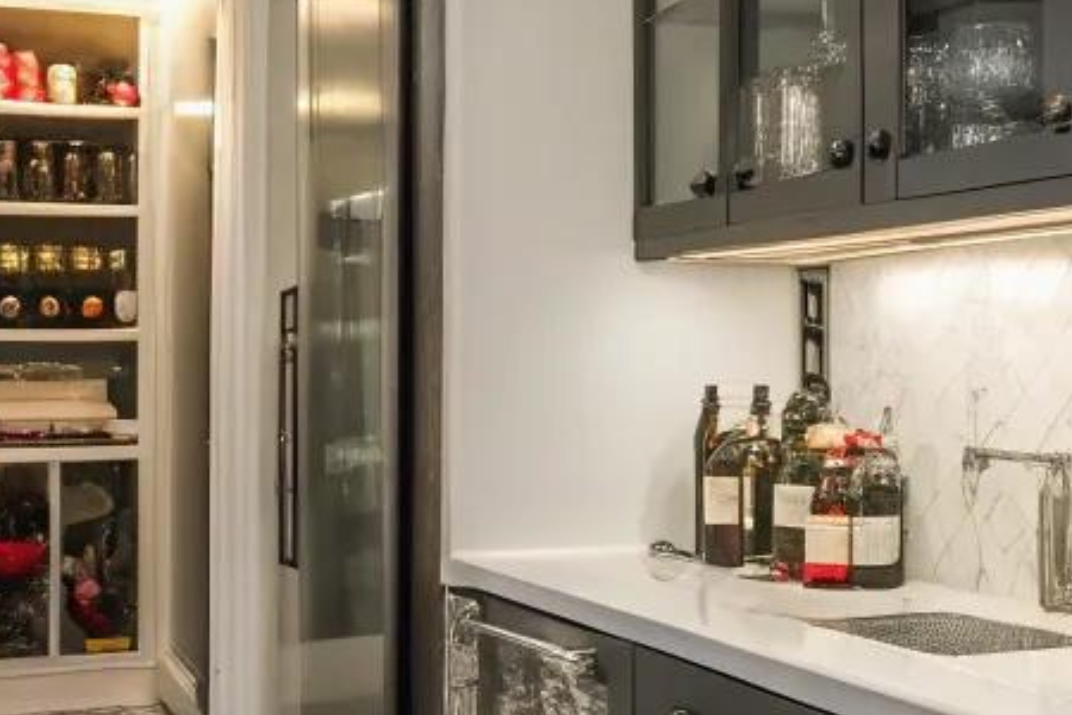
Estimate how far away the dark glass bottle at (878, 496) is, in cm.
261.1
